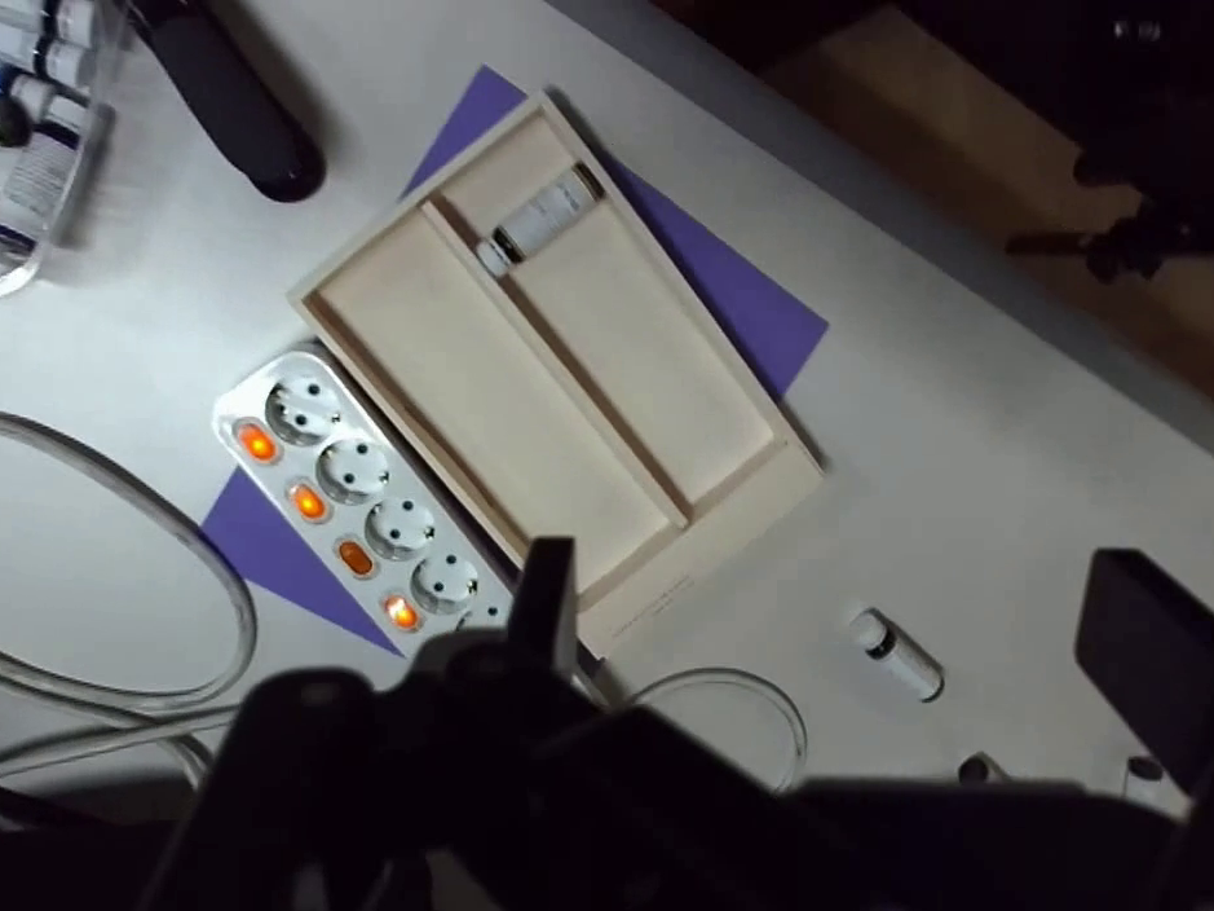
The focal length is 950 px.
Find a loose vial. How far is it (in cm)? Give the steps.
Position in the image: (897, 658)
Edges: (855, 614), (940, 694)
Apparent span = √((940 - 855)² + (694 - 614)²) = 117 px
True span ≈ 8.8 cm
Distance from the camera = focal length × true span / apparent span = 950 × 8.8 / 117 = 71.5 cm
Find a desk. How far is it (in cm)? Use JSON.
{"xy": [925, 467], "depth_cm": 65.4}
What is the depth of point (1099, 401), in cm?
66.9
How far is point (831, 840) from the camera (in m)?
0.078
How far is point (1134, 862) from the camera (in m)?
0.087
